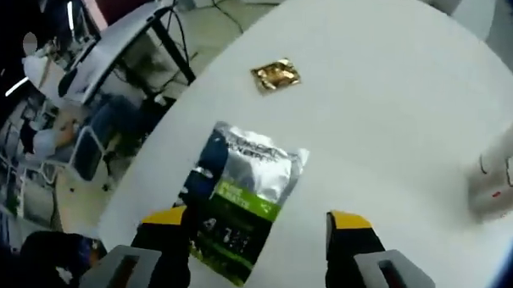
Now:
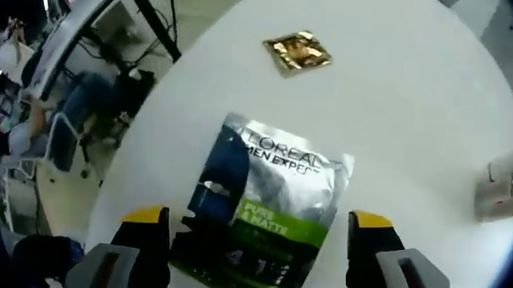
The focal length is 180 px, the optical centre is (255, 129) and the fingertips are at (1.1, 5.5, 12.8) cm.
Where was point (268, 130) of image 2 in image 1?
[244, 133]
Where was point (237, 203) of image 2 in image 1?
[216, 183]
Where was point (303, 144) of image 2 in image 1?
[268, 141]
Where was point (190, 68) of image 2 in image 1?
[195, 92]
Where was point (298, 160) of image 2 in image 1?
[263, 153]
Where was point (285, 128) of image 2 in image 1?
[257, 131]
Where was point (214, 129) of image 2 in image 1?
[207, 132]
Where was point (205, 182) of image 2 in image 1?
[197, 168]
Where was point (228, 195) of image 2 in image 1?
[211, 177]
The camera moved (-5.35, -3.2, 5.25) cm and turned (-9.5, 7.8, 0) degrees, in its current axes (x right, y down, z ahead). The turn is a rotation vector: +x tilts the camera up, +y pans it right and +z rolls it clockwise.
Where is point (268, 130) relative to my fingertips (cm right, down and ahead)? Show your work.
Same point in image 1: (244, 133)
Lens distortion: small
With the camera's turn undone = (244, 133) rotated by (9.5, -7.8, 0) degrees = (219, 103)
Disparity in x = 219 - 268 = -49 px
Pixels from centre = 219 - 255 = -36 px
Depth = (focal length * move right - pixels from centre * move ahead) / disparity = (180 * (-5.35) - (-36) * 5.25) / (-49) = (-963 - (-189)) / (-49) = -774 / (-49) = 15.8 cm
Right of the camera = (x - centre x) * depth / focal length = (268 - 255) * 15.8 / 180 = 1.1 cm
Down from the camera = (y - centre y) * depth / focal length = (130 - 129) * 15.8 / 180 = 0.1 cm
Offset = (right, down, depth) - fingertips = (1.1, 0.1, 15.8) - (1.1, 5.5, 12.8) = (0.0, -5.4, 3.0) cm
Between the fingers? no
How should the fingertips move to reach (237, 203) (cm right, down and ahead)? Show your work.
Same point in image 1: (216, 183)
Lens distortion: small
With the camera's turn undone = (216, 183) rotated by (9.5, -7.8, 0) degrees = (191, 153)
Disparity in y = 153 - 203 = -50 px
Pixels from centre = 153 - 129 = 24 px
Depth = (focal length * move down - pixels from centre * move ahead) / disparity = (180 * (-3.2) - 24 * 5.25) / (-50) = (-576 - 126) / (-50) = -702 / (-50) = 14.0 cm
Right of the camera ≈ -1.5 cm
Down from the camera ≈ 6.2 cm
Offset = (right, down, depth) - fingertips = (-1.5, 6.2, 14.0) - (1.1, 5.5, 12.8) = (-2.6, 0.7, 1.2) cm
Between the fingers? maybe
